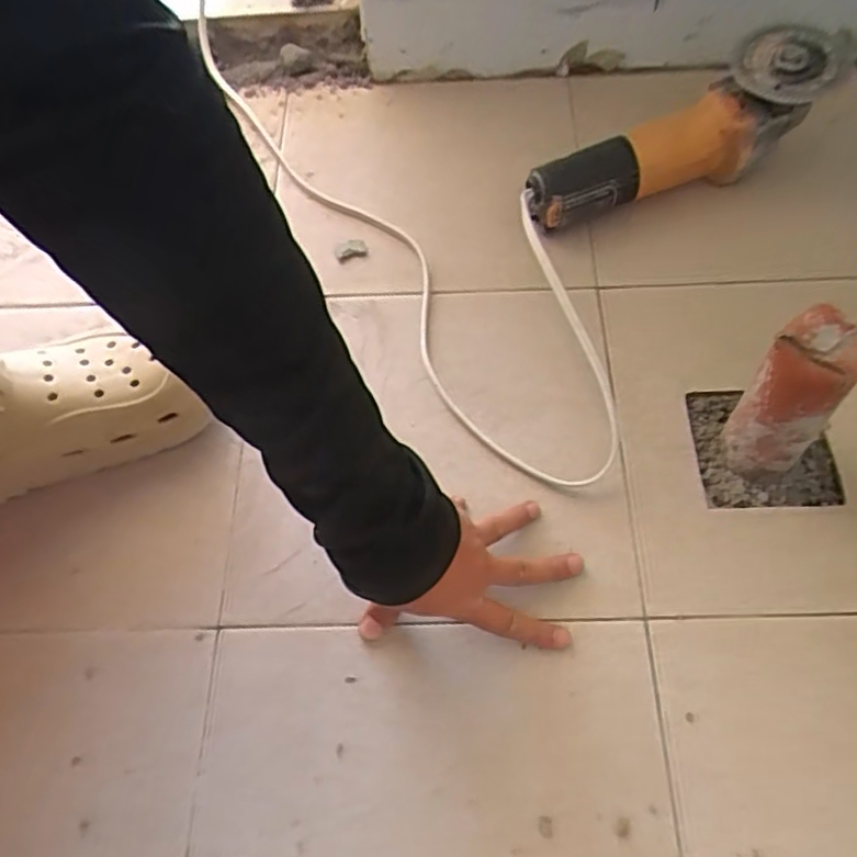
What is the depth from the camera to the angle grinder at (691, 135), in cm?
61.2
